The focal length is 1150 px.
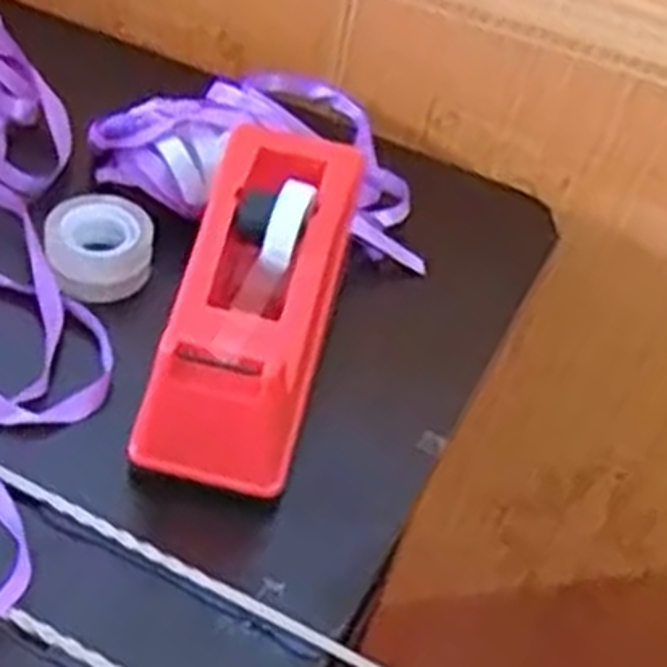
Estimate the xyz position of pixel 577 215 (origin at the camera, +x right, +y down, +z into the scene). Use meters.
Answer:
(0.129, -0.062, 0.648)

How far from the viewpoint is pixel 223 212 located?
46.7 cm

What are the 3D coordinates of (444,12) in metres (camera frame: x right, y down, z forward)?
(0.055, -0.163, 0.616)

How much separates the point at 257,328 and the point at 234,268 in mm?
47

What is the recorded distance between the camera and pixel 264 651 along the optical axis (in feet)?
1.299

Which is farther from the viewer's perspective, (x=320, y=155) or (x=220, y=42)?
(x=220, y=42)

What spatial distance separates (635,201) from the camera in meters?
0.633

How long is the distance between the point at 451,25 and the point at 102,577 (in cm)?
35.2

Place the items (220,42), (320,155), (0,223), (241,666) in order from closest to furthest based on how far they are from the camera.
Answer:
(241,666) → (320,155) → (0,223) → (220,42)

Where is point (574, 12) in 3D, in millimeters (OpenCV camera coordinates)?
(114, -154, 590)

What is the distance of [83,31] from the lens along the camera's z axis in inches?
27.70

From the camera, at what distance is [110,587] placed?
41.2 centimetres

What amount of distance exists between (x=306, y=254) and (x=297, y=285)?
0.014 metres

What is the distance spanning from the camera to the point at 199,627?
1.316ft

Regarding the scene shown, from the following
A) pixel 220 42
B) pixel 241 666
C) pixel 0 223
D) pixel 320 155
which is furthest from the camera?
pixel 220 42

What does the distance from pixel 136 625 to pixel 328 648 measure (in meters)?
0.070

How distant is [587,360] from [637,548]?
15.1 cm

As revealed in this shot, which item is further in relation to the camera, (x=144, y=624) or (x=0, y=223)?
(x=0, y=223)

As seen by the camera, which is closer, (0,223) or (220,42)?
(0,223)

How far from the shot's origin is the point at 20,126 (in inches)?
23.41

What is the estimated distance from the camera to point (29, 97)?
59.3cm

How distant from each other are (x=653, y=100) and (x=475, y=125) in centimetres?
9.2

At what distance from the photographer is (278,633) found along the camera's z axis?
1.312 ft
